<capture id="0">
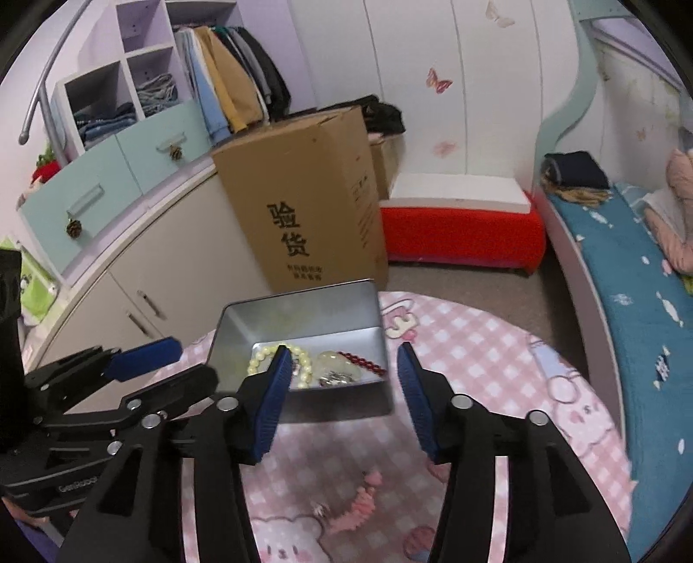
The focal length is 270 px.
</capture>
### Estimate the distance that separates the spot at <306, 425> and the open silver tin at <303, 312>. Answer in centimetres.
Around 10.4 centimeters.

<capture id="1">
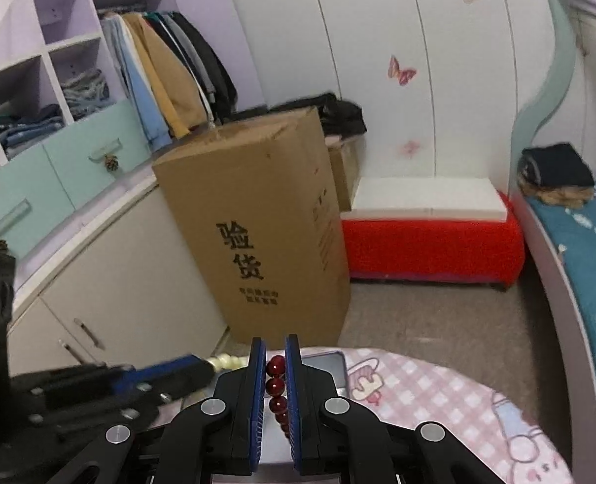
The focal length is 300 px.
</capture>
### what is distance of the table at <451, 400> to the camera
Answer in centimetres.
Around 23.4 centimeters.

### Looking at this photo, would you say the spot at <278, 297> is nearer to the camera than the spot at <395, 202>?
Yes.

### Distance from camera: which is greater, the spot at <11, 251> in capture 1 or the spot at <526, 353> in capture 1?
The spot at <526, 353> in capture 1.

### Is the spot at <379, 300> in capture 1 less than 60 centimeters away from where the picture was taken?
No.

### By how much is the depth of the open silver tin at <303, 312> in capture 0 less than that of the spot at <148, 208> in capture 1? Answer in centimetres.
60.9 centimeters.

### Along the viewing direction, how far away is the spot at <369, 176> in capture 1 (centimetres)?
Around 142.8 centimeters.

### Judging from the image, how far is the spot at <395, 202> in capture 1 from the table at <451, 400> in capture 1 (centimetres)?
Around 102.2 centimeters.

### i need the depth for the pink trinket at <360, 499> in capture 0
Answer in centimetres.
Around 15.0 centimeters.

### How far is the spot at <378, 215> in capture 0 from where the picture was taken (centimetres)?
Around 105.9 centimeters.

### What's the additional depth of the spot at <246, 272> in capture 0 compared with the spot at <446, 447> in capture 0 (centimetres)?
Around 97.5 centimeters.

